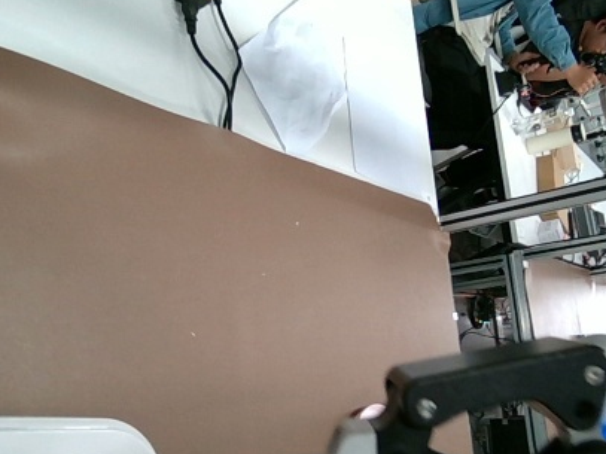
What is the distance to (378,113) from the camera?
1.244m

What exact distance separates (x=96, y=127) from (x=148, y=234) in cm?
13.1

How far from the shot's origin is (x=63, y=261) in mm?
583

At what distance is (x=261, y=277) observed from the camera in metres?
0.817

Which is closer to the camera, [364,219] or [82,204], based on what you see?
[82,204]

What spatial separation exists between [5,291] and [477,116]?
6.259 feet

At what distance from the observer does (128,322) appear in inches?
24.65

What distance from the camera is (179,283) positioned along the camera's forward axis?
697 mm

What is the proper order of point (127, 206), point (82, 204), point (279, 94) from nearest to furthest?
point (82, 204) < point (127, 206) < point (279, 94)

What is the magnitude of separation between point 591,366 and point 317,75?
0.934 metres

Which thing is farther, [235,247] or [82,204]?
[235,247]

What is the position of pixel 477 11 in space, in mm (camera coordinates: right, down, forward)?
(669, -824, 2265)

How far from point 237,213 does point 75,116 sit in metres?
0.252

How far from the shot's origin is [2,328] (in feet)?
1.701

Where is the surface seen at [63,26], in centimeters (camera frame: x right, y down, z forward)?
(-26.4, -22.1, 65.9)

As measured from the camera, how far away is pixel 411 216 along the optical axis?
1.258 meters

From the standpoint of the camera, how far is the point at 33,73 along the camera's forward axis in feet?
1.986

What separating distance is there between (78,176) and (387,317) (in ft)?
2.135

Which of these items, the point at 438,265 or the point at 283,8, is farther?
the point at 438,265

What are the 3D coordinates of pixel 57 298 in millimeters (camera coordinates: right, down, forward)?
(-242, 71, 567)

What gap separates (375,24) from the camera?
1336 millimetres

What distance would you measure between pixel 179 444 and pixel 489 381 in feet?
1.744

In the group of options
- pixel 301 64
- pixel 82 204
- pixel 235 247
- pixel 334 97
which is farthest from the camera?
pixel 334 97
